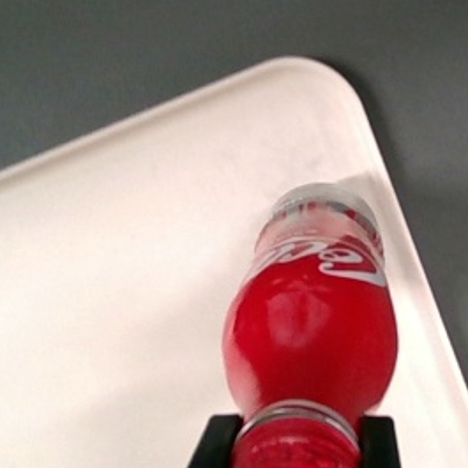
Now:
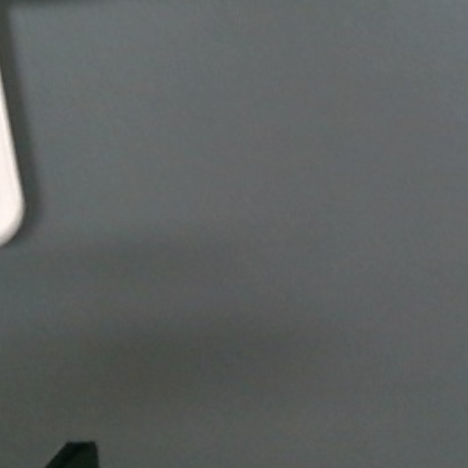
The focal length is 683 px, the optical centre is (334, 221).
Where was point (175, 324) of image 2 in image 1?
out of view
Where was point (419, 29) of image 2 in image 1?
out of view
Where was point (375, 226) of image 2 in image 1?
out of view
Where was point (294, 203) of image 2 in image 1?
out of view
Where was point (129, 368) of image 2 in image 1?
out of view
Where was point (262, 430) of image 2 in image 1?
out of view
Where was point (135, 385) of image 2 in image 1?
out of view
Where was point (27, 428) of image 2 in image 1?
out of view
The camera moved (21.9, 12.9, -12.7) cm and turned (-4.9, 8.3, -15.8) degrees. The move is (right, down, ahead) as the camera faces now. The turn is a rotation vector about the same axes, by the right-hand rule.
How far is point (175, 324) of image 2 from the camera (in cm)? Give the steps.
Same point in image 1: out of view, so can't triangulate
Estimated depth ≈ 49.9 cm
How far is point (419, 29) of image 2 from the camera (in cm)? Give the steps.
Same point in image 1: out of view, so can't triangulate
Estimated depth ≈ 45.2 cm
